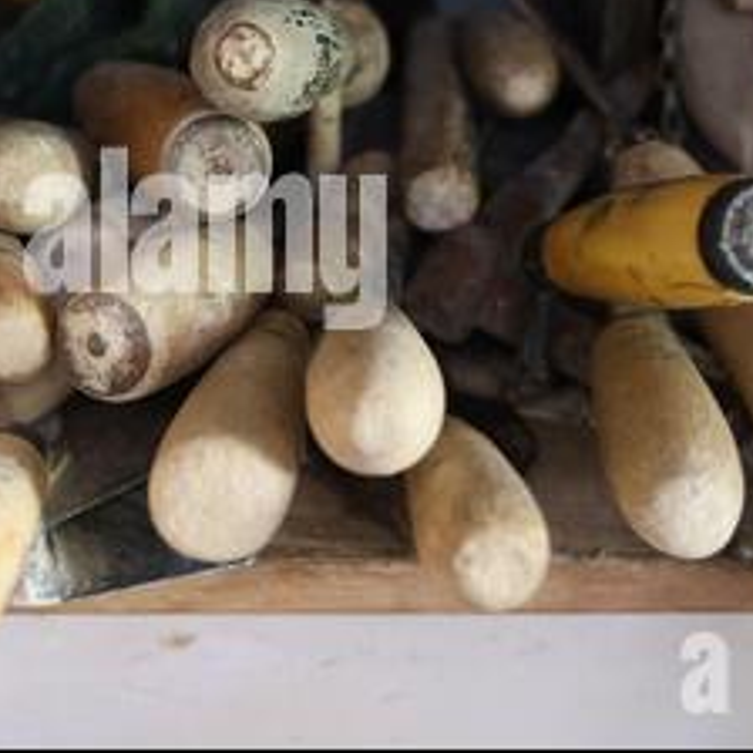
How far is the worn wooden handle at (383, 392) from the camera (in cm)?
47.4
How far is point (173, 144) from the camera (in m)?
0.538
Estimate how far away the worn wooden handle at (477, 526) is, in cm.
46.5
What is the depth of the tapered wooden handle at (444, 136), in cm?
65.3
